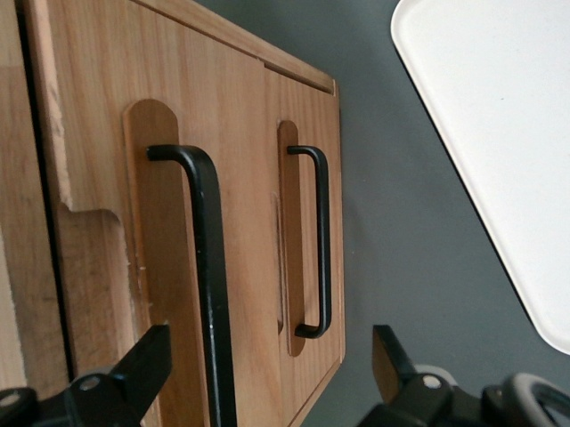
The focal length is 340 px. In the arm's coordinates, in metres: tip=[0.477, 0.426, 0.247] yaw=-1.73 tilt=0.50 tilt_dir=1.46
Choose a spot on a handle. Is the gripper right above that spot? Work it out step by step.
Handle: pixel (305, 331)
Spot straight below the gripper: (396, 227)
Error right in the picture ≈ -0.048 m
Error up in the picture ≈ -0.075 m
Picture right, in the arm's axes = (cos(yaw), sin(yaw)) = (cos(-1.73), sin(-1.73)) = (-0.159, -0.987)
Picture up, in the arm's axes = (-sin(yaw), cos(yaw)) = (0.987, -0.159)
Move = error right · picture right + error up · picture up = -0.048 · (-0.159, -0.987) + (-0.075) · (0.987, -0.159) = (-0.066, 0.059) m
New position = tip + move = (0.477, 0.426) + (-0.066, 0.059) = (0.411, 0.485) m
Distance to move = √((-0.066)² + 0.059²) = 0.089 m
Lined up (within 0.02 m)? 0.089 ≥ 0.02, so no
